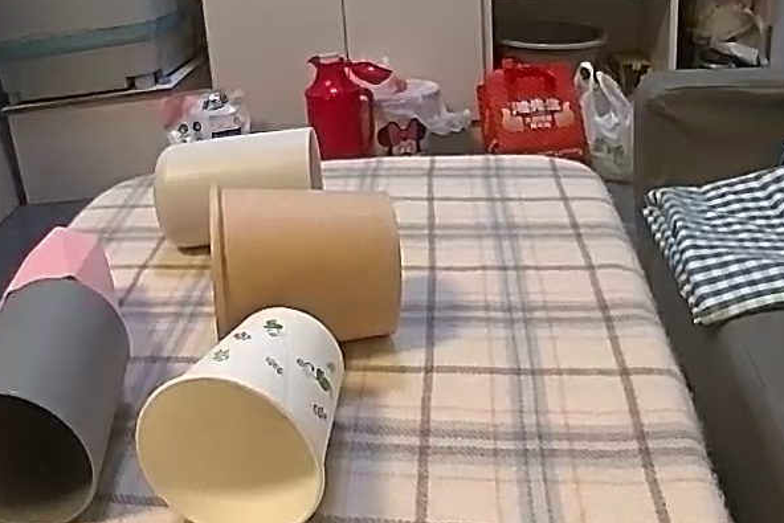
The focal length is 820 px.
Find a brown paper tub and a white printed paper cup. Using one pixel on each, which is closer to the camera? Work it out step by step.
Brown paper tub: pixel (326, 252), depth: about 38.0 cm
White printed paper cup: pixel (229, 437), depth: about 29.2 cm
Comparison: 29.2 < 38.0
Closer to the camera: white printed paper cup
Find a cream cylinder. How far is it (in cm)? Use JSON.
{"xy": [281, 155], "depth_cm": 49.8}
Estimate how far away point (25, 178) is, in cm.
206.6
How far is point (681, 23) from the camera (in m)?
2.10
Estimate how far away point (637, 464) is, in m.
0.33
